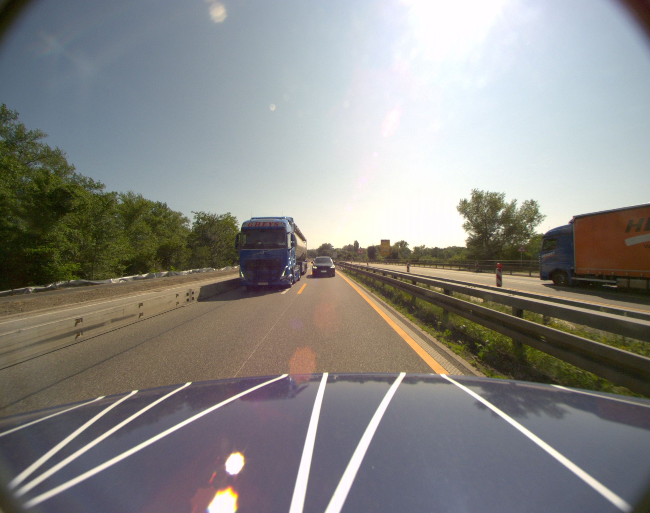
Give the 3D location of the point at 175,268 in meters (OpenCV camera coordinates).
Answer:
(-16.73, 1.00, 25.36)

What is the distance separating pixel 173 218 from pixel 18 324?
80792mm

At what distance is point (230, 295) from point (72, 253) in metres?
10.8

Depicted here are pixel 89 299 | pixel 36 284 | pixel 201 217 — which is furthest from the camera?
pixel 201 217

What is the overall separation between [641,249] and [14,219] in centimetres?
3265

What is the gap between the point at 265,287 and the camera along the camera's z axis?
1087 cm

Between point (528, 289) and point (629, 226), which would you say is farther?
point (528, 289)

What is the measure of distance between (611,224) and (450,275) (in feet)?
42.4

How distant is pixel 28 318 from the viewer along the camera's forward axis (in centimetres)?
715

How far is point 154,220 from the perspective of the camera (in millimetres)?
68829

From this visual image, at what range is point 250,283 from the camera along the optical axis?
35.5ft

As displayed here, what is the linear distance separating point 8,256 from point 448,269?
40703mm

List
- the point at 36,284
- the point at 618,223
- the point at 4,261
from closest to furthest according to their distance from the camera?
1. the point at 618,223
2. the point at 4,261
3. the point at 36,284

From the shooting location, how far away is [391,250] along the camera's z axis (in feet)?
254

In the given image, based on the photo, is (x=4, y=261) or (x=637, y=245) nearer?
(x=637, y=245)

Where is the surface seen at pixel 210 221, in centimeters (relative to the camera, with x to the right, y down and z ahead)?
(-1735, -557, 3403)

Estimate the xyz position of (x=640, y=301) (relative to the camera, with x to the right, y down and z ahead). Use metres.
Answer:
(13.45, 1.80, 9.76)

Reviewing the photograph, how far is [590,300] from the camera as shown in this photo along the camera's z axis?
33.1 ft

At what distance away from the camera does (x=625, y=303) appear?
934 cm

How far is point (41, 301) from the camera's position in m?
8.78

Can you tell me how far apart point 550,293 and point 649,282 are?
10.9ft

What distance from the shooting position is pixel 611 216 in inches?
429

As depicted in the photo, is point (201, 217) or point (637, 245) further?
point (201, 217)
